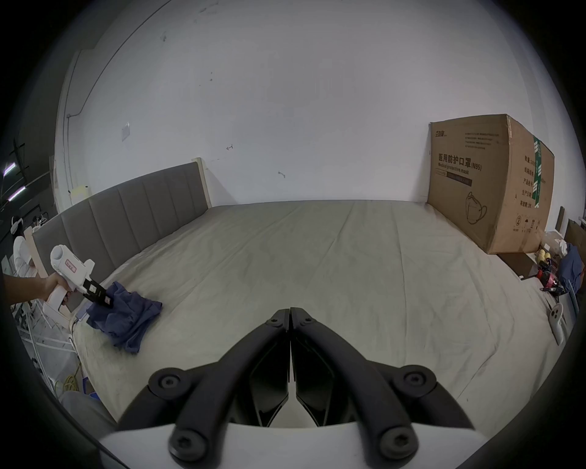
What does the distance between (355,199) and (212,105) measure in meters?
1.144

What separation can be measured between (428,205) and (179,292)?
4.090ft

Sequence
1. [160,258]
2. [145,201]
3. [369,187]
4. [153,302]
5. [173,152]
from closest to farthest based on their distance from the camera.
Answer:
[153,302] < [160,258] < [145,201] < [369,187] < [173,152]

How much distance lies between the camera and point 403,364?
19.1cm

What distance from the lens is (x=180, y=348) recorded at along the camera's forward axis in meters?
0.247

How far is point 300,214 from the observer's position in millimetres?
828

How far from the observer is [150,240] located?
2.319 ft

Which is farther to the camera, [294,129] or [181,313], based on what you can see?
[294,129]

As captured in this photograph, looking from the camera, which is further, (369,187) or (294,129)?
(369,187)

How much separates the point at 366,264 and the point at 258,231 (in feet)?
1.427

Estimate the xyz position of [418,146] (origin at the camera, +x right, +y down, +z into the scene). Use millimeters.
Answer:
(737, -524, 761)

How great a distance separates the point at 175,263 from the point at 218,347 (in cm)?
41.3

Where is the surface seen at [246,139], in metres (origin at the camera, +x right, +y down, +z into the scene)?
(-0.299, -0.603, 0.971)

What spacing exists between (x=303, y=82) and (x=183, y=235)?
1.062 meters

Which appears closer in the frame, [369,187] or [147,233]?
[147,233]

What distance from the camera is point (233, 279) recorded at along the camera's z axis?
43.6 cm

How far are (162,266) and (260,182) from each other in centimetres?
77.8

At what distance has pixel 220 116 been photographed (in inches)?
36.16

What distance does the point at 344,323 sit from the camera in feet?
0.949

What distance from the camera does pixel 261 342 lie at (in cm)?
6.9

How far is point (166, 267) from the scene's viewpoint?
0.511 metres

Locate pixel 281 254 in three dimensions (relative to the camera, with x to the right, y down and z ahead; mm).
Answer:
(-35, 60, 526)

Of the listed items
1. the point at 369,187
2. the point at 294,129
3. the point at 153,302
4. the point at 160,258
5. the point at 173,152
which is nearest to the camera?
the point at 153,302
